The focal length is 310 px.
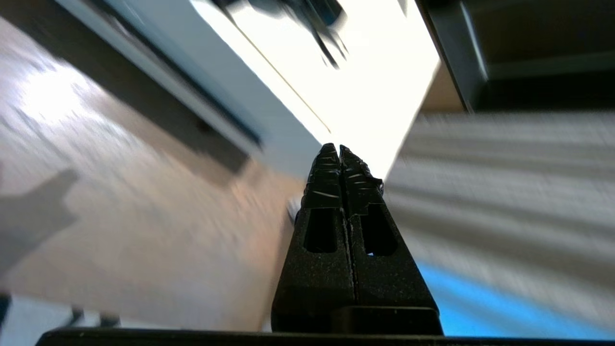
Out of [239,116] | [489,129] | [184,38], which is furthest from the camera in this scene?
[489,129]

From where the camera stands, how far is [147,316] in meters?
0.69

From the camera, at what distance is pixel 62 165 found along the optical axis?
1.839 ft

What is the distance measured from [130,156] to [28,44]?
0.24 meters

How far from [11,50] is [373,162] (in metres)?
0.62

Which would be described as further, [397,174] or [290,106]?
[397,174]

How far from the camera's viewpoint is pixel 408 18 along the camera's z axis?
1.681ft

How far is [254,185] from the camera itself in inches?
33.44

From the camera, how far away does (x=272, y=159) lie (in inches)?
23.19

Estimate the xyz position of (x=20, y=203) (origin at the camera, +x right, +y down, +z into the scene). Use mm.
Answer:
(-502, 51, 530)

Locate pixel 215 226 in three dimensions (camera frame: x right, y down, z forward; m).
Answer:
(-0.239, 0.134, 0.788)

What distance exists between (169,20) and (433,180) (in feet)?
2.06

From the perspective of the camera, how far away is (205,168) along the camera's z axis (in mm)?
748

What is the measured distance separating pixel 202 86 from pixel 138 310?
534 millimetres

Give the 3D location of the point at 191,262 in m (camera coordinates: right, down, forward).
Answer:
(-0.290, 0.218, 0.760)

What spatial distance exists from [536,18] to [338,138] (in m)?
0.53

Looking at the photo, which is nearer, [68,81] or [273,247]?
[68,81]

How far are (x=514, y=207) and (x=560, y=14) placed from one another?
0.39m

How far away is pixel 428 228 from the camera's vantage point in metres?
0.68

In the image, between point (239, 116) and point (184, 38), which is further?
point (239, 116)

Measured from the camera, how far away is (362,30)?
1.448 ft

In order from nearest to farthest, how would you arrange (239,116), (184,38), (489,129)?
(184,38) → (239,116) → (489,129)

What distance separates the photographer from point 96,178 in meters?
0.60
